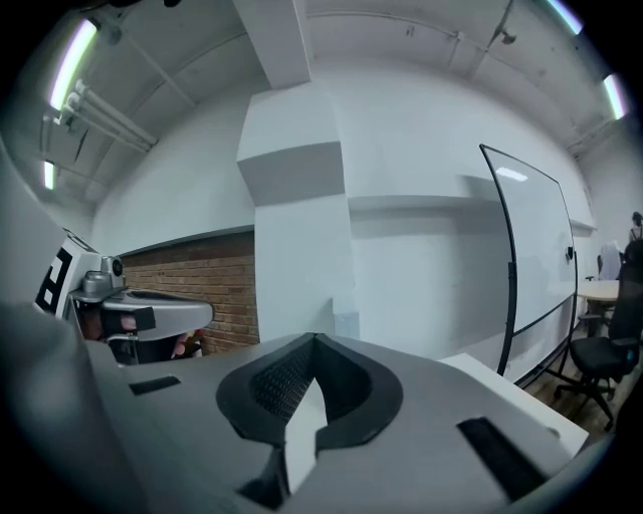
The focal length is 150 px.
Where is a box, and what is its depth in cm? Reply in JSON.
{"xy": [344, 324], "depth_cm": 31.1}
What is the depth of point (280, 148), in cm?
48.2
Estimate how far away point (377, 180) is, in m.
0.612
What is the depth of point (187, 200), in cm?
78.2
